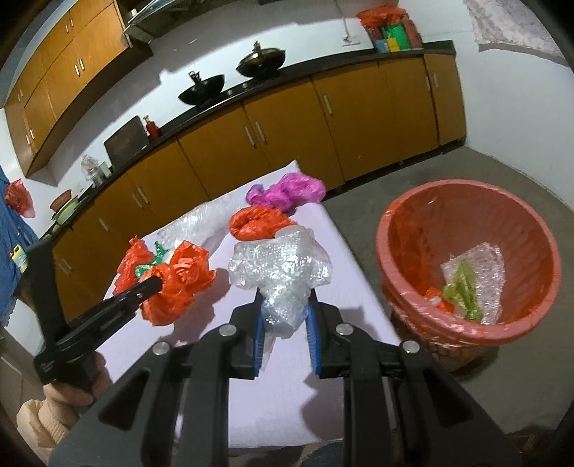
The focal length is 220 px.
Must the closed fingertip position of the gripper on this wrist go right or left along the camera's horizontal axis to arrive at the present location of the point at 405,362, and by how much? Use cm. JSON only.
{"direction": "right", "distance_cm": 3.9}

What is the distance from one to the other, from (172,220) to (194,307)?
1.065 metres

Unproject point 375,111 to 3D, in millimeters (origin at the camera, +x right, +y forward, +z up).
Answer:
(490, 1001, 670)

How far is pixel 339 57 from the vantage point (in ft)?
3.973

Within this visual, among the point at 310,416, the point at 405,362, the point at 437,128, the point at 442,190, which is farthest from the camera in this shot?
the point at 437,128

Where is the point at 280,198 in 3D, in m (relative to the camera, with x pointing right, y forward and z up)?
(-0.009, 0.345, 0.057)

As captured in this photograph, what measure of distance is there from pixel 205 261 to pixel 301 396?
0.197 m

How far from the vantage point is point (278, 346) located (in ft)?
0.637

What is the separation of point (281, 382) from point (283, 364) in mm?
19

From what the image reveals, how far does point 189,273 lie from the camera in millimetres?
245

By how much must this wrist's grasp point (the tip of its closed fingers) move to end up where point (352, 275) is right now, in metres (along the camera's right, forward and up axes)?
(0.067, 0.091, -0.006)

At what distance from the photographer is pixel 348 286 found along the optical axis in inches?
8.36

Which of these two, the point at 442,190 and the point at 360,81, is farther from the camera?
the point at 360,81

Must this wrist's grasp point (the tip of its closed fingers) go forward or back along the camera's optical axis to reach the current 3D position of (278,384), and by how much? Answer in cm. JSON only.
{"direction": "forward", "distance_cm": 3.2}

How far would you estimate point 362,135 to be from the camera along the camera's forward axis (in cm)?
107.7

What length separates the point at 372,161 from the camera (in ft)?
3.837

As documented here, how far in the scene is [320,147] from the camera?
3.578ft

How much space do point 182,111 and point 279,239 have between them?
1.646 meters

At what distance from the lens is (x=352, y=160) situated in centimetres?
115.3

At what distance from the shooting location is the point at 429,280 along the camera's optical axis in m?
0.352

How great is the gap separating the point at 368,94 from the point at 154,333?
4.226 ft

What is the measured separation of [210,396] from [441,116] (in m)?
1.630

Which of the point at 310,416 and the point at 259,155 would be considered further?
the point at 259,155

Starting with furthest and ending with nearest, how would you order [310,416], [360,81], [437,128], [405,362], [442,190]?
[437,128], [360,81], [442,190], [310,416], [405,362]

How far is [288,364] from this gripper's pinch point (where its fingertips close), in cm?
9.3

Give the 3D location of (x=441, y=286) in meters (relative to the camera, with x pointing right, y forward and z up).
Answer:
(0.300, 0.342, -0.101)

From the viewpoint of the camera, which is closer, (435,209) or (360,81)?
(435,209)
